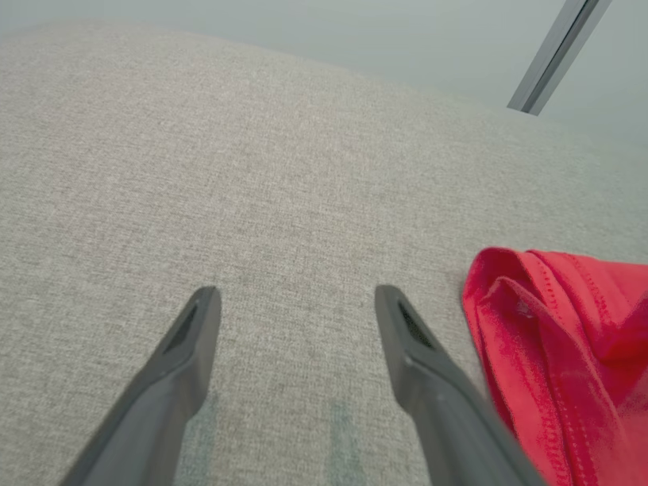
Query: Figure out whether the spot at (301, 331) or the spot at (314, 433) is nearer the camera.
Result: The spot at (314, 433).
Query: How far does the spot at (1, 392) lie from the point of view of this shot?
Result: 11.3 cm.
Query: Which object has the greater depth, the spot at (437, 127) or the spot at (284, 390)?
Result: The spot at (437, 127).
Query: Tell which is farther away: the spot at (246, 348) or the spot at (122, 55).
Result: The spot at (122, 55).
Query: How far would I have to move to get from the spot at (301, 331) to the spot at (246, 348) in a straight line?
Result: 2.1 cm.
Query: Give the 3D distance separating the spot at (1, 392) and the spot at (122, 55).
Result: 25.1 cm.
